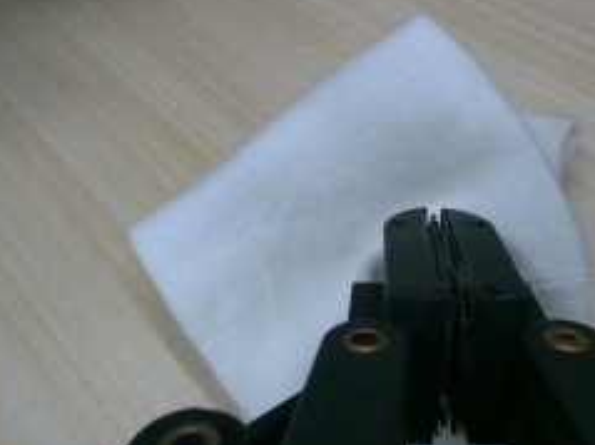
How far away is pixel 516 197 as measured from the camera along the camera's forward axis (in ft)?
0.295

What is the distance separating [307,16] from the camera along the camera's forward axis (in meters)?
0.165

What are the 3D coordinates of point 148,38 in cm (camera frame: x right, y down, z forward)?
(-4.5, -5.7, 17.6)

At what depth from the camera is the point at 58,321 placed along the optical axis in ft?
0.440

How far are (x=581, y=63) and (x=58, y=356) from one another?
0.479 ft

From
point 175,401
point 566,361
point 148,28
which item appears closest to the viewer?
point 566,361

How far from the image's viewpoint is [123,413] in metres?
0.119

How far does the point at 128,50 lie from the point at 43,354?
94 mm

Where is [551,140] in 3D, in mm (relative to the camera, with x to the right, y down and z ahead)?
(59, -19, 118)

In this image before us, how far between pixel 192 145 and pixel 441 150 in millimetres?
78

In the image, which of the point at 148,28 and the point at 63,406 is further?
the point at 148,28

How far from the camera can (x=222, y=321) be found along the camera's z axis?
9.7 cm

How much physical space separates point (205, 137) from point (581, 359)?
11.4 centimetres

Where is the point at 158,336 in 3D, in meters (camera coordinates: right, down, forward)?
(-0.030, 0.025, 0.126)

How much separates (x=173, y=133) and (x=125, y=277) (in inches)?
1.67

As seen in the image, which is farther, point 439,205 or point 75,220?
point 75,220

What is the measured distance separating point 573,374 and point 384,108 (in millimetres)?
58

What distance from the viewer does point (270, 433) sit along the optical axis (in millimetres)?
64

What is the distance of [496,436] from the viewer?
0.229 ft

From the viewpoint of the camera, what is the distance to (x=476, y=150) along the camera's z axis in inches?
3.66

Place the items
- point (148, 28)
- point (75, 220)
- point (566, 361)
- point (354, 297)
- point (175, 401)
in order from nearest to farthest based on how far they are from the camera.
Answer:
point (566, 361) → point (354, 297) → point (175, 401) → point (75, 220) → point (148, 28)

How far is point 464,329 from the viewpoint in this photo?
7.1cm
